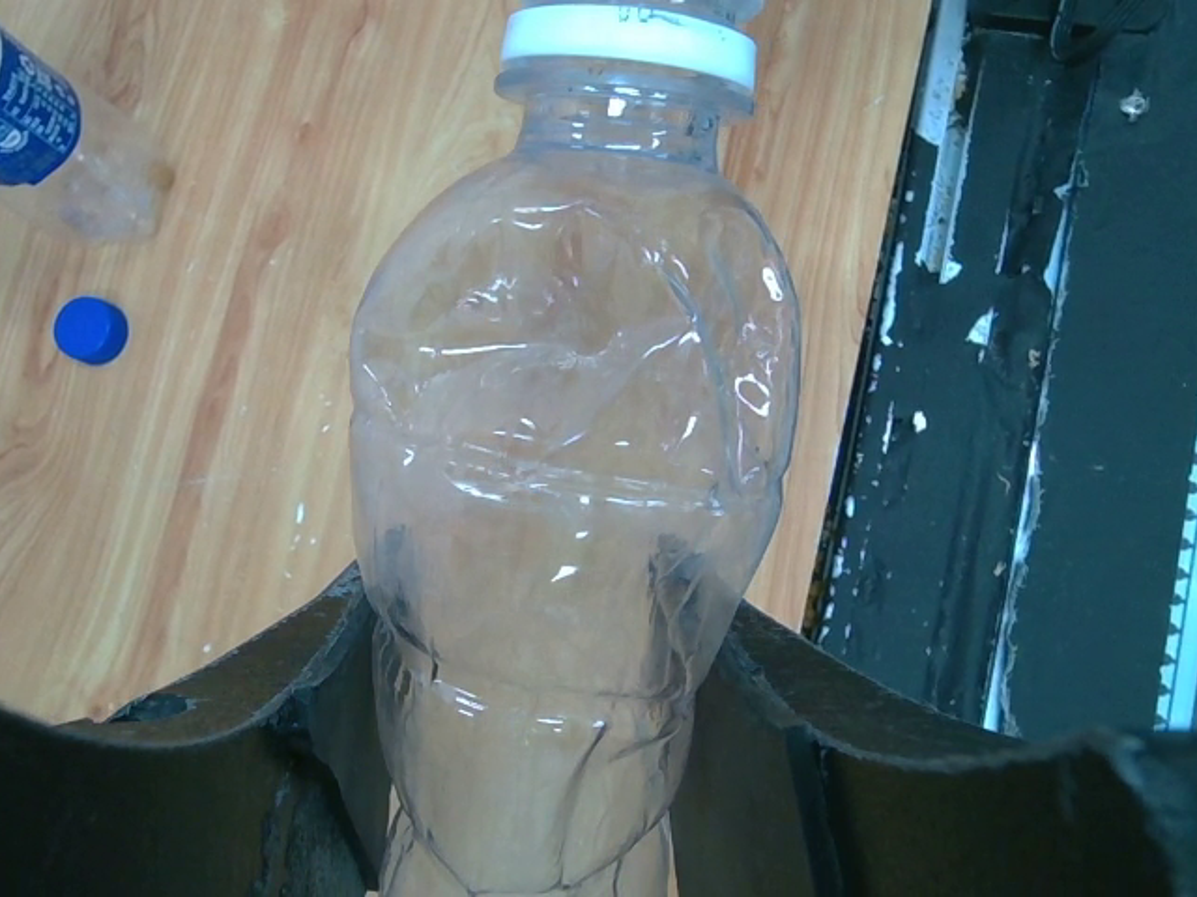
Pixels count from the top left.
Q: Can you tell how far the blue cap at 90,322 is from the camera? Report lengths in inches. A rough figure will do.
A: 14 inches, roughly.
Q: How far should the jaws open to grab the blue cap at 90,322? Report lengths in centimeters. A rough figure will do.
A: Around 3 centimeters across.
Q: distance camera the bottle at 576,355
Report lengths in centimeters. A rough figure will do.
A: The depth is 9 centimeters.
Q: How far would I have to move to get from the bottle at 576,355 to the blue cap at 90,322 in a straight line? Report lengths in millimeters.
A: roughly 346 millimeters
